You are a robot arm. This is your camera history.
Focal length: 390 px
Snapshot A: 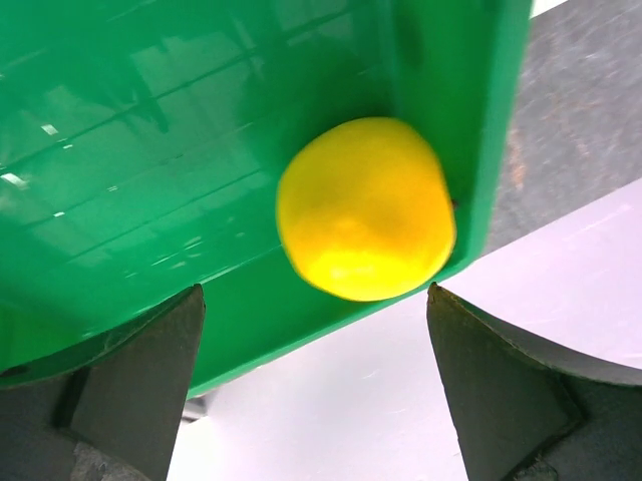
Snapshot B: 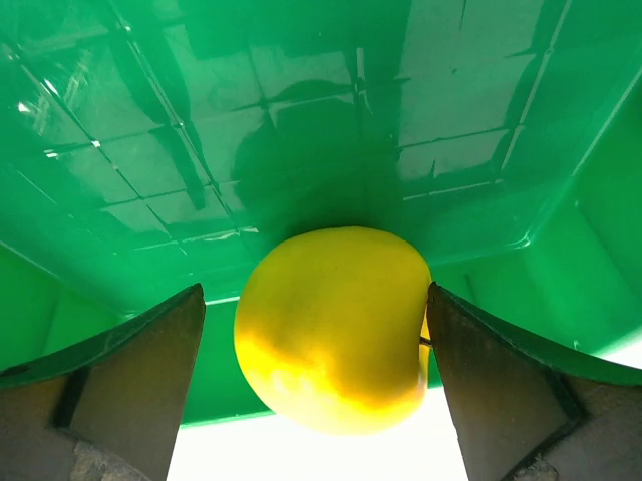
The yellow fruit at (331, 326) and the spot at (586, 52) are 107 mm apart.
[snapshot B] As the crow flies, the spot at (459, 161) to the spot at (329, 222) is 55 mm.
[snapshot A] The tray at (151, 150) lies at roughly 160 mm from the camera.
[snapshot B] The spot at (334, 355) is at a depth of 126 mm.
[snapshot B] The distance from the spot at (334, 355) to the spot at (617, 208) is 108 mm.
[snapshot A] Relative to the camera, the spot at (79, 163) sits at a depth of 153 mm.
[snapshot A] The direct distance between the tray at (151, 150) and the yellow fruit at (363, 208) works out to 90 mm.
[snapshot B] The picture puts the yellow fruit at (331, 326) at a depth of 128 mm.
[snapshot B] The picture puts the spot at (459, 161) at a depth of 137 mm.
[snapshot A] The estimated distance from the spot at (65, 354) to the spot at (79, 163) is 95 mm.
